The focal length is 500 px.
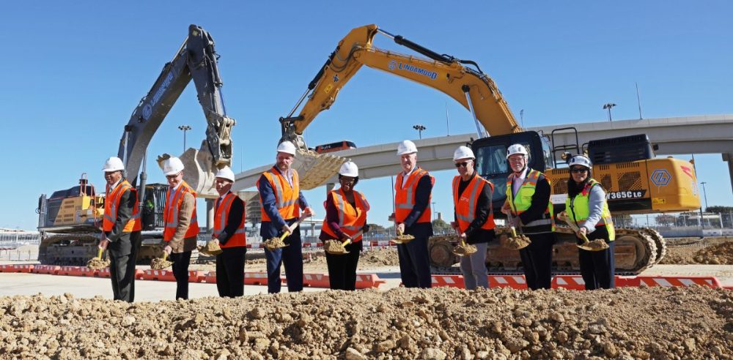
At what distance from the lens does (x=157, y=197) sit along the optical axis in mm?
15102

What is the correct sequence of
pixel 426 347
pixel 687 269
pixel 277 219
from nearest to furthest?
pixel 426 347
pixel 277 219
pixel 687 269

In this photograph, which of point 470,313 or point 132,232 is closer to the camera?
point 470,313

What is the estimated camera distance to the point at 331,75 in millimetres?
12461

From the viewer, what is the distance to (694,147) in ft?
99.7

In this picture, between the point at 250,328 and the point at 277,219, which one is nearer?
the point at 250,328

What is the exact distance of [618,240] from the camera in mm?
9000

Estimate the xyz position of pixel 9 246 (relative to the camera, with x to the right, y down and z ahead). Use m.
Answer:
(-29.48, 5.55, 41.06)

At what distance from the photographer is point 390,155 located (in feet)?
119

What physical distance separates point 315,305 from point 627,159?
302 inches

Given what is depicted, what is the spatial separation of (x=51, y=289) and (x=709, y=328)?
33.4ft

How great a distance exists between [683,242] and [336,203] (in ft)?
76.9

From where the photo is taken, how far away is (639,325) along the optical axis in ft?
9.63

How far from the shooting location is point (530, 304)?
336 cm

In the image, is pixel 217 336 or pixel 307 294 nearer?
pixel 217 336

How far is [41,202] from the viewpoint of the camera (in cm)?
1769

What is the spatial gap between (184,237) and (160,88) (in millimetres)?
8273

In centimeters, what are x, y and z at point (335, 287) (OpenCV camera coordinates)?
(-33, 113, 523)

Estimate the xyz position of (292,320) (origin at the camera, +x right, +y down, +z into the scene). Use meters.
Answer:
(-0.46, 0.87, 3.09)

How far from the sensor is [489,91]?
10172mm

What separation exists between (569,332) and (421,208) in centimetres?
215

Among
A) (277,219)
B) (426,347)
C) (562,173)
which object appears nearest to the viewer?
(426,347)

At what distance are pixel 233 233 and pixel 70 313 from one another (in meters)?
1.71
